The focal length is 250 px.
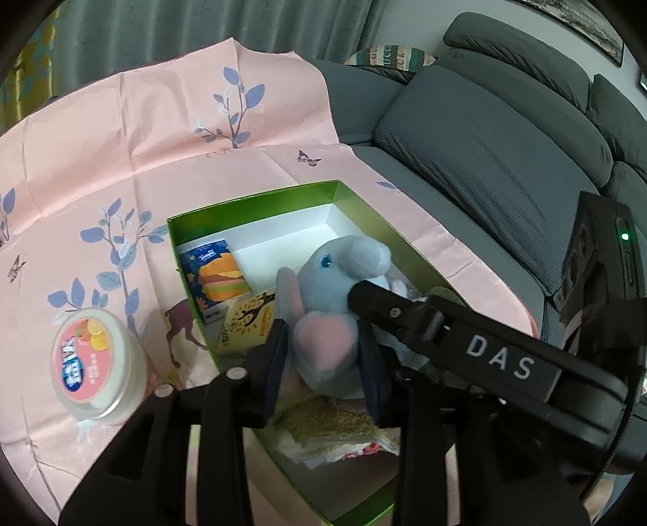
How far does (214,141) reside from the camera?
0.424m

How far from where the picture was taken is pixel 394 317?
0.354 feet

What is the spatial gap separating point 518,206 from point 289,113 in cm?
56.9

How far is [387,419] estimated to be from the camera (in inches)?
2.55

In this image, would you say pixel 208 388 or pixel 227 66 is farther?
pixel 227 66

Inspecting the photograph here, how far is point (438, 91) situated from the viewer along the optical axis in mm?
528

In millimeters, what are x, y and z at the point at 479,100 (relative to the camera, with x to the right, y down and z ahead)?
(434, -458, 473)

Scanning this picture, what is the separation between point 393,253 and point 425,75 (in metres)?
0.686

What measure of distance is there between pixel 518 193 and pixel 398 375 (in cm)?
59.6

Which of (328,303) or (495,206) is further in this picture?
(495,206)

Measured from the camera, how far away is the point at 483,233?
0.495m

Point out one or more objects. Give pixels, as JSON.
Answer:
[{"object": "pink fruit label", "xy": [93, 364]}]

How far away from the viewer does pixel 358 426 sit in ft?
0.386

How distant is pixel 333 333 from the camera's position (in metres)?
0.107

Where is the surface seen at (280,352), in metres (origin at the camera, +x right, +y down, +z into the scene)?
(-0.017, 0.035, 0.095)

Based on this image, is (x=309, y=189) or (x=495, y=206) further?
(x=495, y=206)

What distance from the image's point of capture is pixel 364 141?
690mm

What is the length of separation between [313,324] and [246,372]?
0.043 meters
